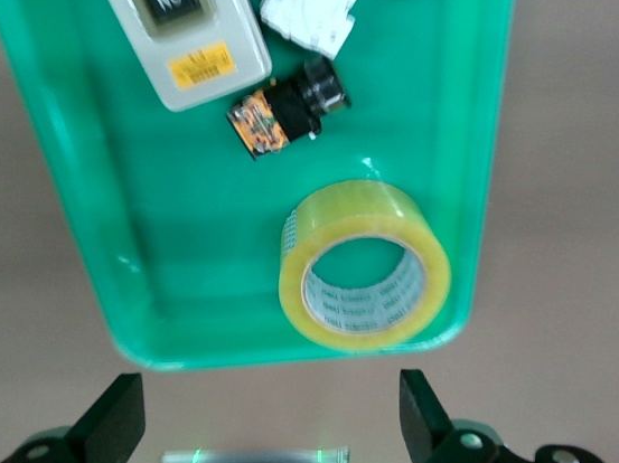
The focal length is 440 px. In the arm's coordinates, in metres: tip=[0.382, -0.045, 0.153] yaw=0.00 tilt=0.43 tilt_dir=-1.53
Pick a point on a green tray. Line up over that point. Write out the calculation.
Green tray: pixel (177, 217)
Spot straight below the gripper: (280, 196)
Gap right in the picture ≈ -0.073 m
Gap up in the picture ≈ -0.014 m
Picture right, in the arm's axes = (cos(yaw), sin(yaw)) = (cos(0.00), sin(0.00)) = (1.000, 0.000)
Picture up, in the arm's axes = (-sin(yaw), cos(yaw)) = (0.000, 1.000)
Move = gap right · picture right + gap up · picture up = -0.073 · (1.000, 0.000) + (-0.014) · (0.000, 1.000) = (-0.073, -0.014) m
Target = tip + move = (0.382, -0.045) + (-0.073, -0.014) = (0.309, -0.059) m
Distance to move = √((-0.073)² + (-0.014)²) = 0.074 m
Lined up before the move (within 0.02 m)? 0.074 ≥ 0.02, so no
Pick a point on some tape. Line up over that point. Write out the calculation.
Tape: pixel (376, 317)
Spot straight below the gripper: (280, 196)
Gap right in the picture ≈ 0.066 m
Gap up in the picture ≈ -0.081 m
Picture right, in the arm's axes = (cos(yaw), sin(yaw)) = (cos(0.00), sin(0.00)) = (1.000, 0.000)
Picture up, in the arm's axes = (-sin(yaw), cos(yaw)) = (0.000, 1.000)
Move = gap right · picture right + gap up · picture up = 0.066 · (1.000, 0.000) + (-0.081) · (0.000, 1.000) = (0.066, -0.081) m
Target = tip + move = (0.382, -0.045) + (0.066, -0.081) = (0.448, -0.126) m
Distance to move = √(0.066² + (-0.081)²) = 0.104 m
Lined up before the move (within 0.02 m)? 0.104 ≥ 0.02, so no
